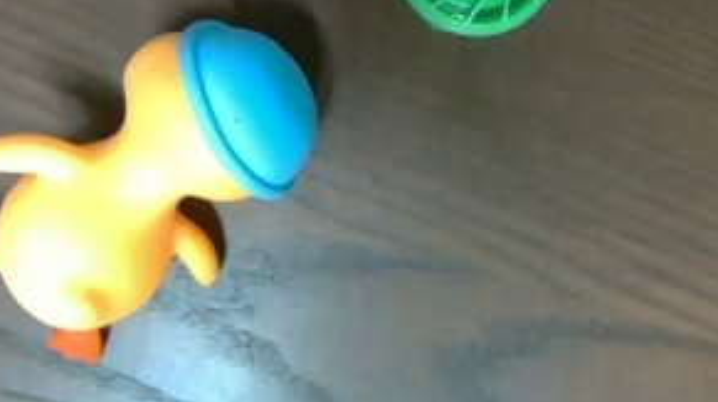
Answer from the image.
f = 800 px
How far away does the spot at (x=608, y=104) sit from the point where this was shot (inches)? 10.6 inches
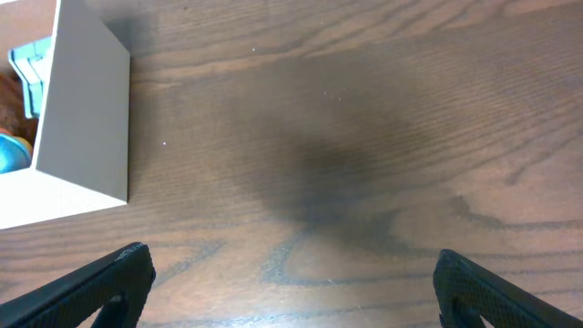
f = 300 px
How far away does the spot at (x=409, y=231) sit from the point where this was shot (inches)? 10.0 inches
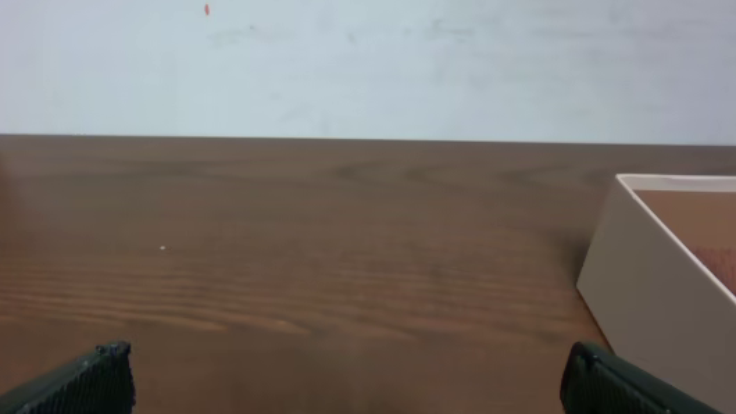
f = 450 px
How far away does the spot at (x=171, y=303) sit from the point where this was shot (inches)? 13.3 inches
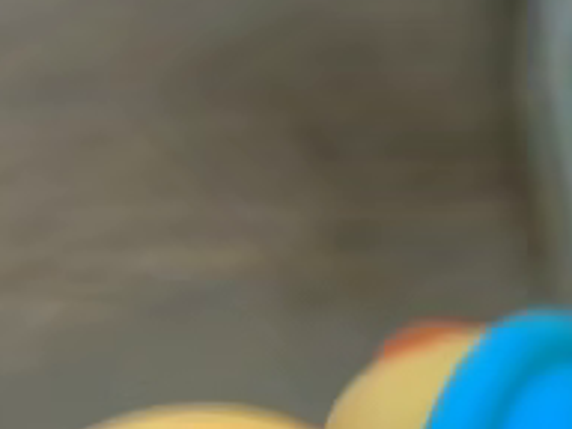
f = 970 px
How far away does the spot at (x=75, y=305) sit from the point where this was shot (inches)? 12.7 inches
